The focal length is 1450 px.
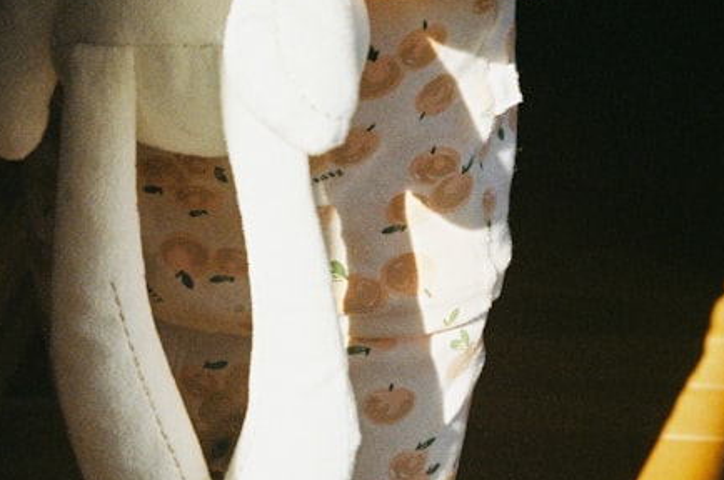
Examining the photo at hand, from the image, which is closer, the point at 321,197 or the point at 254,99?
the point at 254,99

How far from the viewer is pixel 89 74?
57cm

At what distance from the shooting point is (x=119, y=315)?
1.96 feet

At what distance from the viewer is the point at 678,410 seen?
1406 millimetres

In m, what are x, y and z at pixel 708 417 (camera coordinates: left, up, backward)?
(-0.32, -0.17, -1.40)

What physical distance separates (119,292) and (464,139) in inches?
7.7

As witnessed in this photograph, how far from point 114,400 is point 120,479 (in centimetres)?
3

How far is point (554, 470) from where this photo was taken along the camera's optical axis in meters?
1.32

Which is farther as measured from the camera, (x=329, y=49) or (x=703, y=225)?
(x=703, y=225)

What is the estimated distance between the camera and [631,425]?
54.4 inches

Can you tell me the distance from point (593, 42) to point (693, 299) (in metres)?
0.65

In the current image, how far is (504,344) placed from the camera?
4.89 ft

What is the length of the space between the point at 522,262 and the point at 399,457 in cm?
92

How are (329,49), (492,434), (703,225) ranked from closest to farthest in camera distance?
1. (329,49)
2. (492,434)
3. (703,225)

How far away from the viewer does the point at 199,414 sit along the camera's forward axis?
0.74 metres

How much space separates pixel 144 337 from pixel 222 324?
0.36 ft

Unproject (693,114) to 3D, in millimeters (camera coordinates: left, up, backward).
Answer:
(-422, 161, -1946)

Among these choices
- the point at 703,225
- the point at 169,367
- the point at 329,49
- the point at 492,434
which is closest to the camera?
the point at 329,49

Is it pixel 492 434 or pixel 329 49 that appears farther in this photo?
pixel 492 434

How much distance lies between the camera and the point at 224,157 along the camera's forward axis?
0.68m

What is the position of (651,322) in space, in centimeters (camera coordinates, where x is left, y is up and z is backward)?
(-29, -9, -154)

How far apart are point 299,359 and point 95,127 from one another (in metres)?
0.12

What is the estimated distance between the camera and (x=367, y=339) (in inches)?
27.9
